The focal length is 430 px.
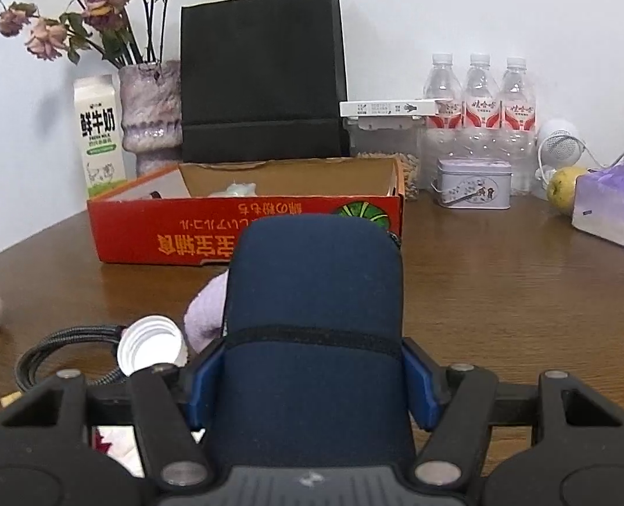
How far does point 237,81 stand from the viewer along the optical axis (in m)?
0.610

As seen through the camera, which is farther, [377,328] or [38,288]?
[38,288]

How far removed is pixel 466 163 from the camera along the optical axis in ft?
1.869

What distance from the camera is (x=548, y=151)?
1.934 feet

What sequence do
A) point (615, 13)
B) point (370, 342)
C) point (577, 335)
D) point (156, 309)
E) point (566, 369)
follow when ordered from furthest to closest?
point (615, 13), point (156, 309), point (577, 335), point (566, 369), point (370, 342)

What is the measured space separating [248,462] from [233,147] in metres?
0.598

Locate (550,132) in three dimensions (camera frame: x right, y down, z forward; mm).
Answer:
(376, -189, 586)

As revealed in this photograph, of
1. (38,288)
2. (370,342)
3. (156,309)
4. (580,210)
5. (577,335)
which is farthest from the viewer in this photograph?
(580,210)

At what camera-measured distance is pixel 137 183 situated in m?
0.520

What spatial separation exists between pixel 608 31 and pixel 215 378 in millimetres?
810

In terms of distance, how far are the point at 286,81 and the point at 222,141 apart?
0.452 ft

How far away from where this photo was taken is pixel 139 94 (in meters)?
0.627

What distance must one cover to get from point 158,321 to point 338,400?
0.550 ft

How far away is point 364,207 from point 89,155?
0.509 metres

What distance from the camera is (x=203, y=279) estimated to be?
15.48 inches

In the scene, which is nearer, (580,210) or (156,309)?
(156,309)

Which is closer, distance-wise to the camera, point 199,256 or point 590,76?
point 199,256

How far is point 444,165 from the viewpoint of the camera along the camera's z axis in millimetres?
571

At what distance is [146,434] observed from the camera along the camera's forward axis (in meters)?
0.065

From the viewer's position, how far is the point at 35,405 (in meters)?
0.072

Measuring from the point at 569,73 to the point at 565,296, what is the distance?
492 mm

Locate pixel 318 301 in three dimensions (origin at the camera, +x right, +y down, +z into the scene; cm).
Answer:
(0.2, 1.4, 12.3)

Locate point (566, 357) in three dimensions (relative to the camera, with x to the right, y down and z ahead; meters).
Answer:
(0.166, 0.069, 0.242)
